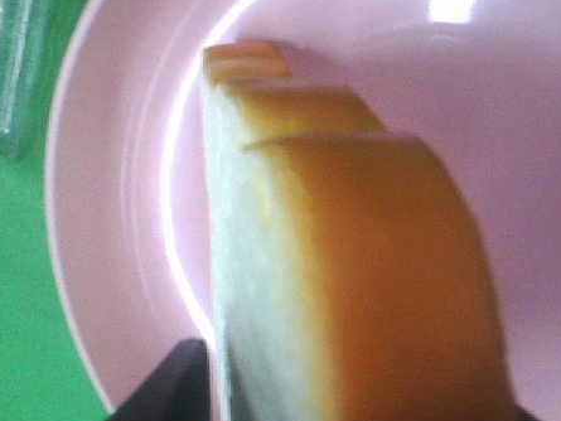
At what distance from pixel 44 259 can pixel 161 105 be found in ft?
0.316

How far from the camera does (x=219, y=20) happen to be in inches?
7.01

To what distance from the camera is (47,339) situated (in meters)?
0.265

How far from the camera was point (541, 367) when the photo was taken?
0.165m

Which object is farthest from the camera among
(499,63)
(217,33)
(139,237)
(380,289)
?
(139,237)

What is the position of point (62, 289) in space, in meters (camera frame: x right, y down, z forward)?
(-0.069, 0.025, 0.201)

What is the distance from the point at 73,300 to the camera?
0.662 feet

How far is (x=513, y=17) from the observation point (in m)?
0.144

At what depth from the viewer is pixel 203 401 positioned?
11.3 centimetres

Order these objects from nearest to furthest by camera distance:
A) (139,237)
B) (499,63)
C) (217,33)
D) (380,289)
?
(380,289), (499,63), (217,33), (139,237)

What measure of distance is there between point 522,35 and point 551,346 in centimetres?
7.8

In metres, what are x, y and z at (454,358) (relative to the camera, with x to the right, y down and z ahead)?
(0.017, 0.014, 0.060)

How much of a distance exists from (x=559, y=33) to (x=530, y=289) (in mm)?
63

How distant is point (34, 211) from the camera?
9.70 inches

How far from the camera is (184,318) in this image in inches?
8.35

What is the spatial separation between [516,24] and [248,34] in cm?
7.1

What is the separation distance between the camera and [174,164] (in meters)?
0.199

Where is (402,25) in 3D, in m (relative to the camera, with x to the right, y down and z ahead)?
(0.031, -0.046, 0.158)

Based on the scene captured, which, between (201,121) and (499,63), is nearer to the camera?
(499,63)

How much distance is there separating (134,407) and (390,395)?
46 millimetres

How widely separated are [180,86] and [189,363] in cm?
10.7

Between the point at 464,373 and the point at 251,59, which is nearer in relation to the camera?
the point at 464,373

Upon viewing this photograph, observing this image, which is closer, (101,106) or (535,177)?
(535,177)
